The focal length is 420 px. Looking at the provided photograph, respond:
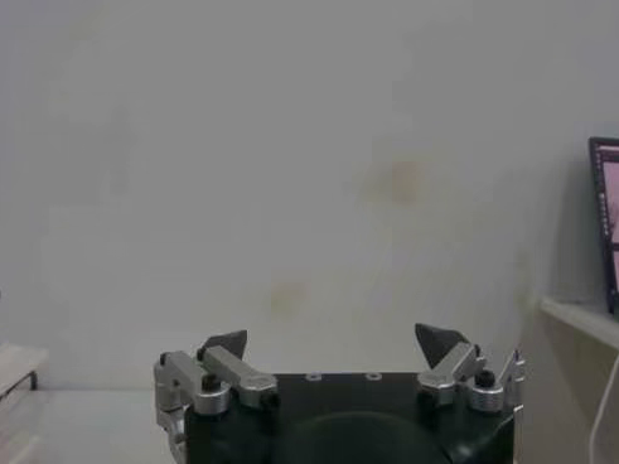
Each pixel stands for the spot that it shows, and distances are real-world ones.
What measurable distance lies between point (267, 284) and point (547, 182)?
449 mm

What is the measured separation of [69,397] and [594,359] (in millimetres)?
811

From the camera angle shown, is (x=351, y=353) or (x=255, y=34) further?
(x=351, y=353)

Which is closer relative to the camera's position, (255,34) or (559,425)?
(255,34)

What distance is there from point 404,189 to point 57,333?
0.538 meters

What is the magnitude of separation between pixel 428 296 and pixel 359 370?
0.153 meters

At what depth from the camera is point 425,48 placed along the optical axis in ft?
1.905

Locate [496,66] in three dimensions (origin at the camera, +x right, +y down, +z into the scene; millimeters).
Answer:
(268, -237, 592)

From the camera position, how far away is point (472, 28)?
0.582 meters

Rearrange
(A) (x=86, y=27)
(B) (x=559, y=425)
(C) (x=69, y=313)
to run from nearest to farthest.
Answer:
(A) (x=86, y=27)
(C) (x=69, y=313)
(B) (x=559, y=425)

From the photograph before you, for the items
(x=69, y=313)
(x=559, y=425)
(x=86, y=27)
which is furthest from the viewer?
(x=559, y=425)

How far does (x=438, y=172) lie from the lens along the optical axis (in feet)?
1.987

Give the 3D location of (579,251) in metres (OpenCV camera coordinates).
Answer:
(0.425, 0.031, 0.643)

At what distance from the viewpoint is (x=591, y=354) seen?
0.668m

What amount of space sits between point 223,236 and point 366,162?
0.229m

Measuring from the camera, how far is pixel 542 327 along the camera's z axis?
2.145ft

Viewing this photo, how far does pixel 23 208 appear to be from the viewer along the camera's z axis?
0.566 meters

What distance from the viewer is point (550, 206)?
62.9 centimetres

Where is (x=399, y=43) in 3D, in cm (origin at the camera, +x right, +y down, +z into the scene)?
(12.4, -26.1, 57.7)

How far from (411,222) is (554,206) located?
8.92 inches

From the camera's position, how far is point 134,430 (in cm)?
50.9

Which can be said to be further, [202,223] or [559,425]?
[559,425]

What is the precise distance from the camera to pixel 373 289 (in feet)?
2.034
